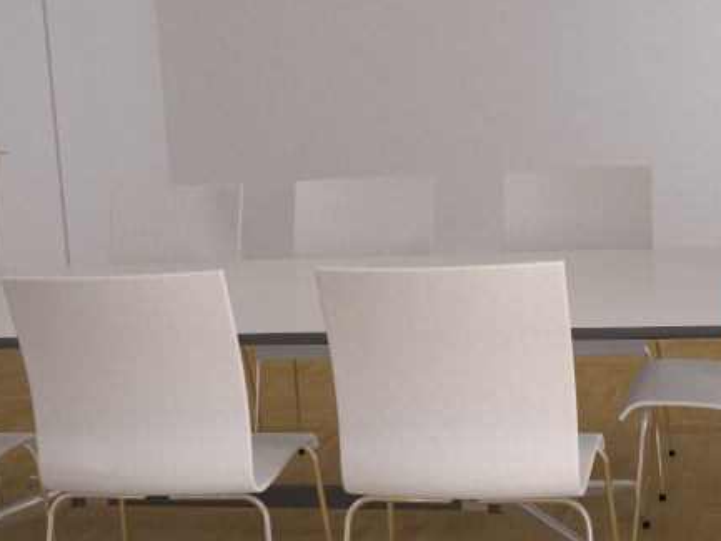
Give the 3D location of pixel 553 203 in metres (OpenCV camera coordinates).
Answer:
(0.62, -0.21, 4.70)

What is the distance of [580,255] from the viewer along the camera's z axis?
13.8 feet

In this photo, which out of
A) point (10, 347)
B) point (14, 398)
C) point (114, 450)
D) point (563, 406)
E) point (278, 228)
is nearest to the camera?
point (563, 406)

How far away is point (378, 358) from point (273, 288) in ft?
3.77

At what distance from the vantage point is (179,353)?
116 inches

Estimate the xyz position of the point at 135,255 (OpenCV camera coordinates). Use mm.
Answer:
(-767, -51, 5059)

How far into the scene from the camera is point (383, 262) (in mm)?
4323

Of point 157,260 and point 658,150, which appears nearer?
point 157,260

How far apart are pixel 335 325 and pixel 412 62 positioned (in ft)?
21.5

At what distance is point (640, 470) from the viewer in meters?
3.46

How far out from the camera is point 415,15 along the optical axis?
30.1 ft

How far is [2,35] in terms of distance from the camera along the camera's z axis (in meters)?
7.63

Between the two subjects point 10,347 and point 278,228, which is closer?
point 10,347

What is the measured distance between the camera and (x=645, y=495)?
4.30 metres

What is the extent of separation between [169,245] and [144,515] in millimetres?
1008

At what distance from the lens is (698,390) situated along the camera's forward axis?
3.53 m

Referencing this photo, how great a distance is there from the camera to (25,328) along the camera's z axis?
301cm

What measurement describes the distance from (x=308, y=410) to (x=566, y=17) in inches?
163

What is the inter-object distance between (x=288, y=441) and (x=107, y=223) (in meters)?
5.72

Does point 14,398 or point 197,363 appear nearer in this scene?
point 197,363

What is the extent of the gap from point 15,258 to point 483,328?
535 cm

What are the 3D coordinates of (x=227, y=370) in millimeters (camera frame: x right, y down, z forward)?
(-265, 199, 2946)

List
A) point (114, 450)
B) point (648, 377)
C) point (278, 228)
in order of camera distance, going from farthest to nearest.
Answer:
point (278, 228)
point (648, 377)
point (114, 450)
